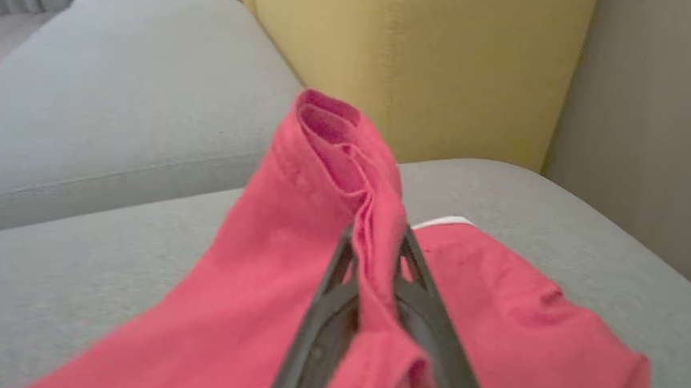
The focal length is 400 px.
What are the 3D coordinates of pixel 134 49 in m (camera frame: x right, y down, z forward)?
(-0.383, -0.264, 0.747)

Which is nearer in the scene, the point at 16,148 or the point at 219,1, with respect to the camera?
the point at 16,148

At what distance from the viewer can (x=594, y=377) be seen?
16.9 centimetres

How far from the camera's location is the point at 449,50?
44.9 cm

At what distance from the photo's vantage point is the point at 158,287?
25.8cm

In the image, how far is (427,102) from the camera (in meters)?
0.48

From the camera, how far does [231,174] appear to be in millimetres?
497

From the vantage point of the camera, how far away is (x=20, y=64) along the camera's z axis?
710 millimetres

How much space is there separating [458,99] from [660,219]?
30.5cm

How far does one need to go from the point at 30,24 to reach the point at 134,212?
310.8 cm

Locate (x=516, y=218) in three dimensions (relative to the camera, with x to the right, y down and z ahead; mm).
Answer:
(153, 22, 343)

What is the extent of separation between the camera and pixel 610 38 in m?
0.49

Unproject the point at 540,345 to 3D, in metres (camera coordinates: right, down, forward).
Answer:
(0.095, 0.073, 0.184)

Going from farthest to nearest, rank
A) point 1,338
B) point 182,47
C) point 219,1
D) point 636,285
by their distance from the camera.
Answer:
point 219,1 > point 182,47 > point 636,285 > point 1,338

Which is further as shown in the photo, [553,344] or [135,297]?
[135,297]

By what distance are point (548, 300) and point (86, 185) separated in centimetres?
47.5

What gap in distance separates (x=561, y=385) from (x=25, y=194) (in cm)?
52.7

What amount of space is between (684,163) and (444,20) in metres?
0.33

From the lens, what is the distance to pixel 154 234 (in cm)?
31.1

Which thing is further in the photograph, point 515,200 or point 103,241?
point 515,200

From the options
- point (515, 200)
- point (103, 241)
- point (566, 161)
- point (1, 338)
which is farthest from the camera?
point (566, 161)

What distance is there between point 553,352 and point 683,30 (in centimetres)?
44.6

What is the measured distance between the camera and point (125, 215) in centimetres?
34.1
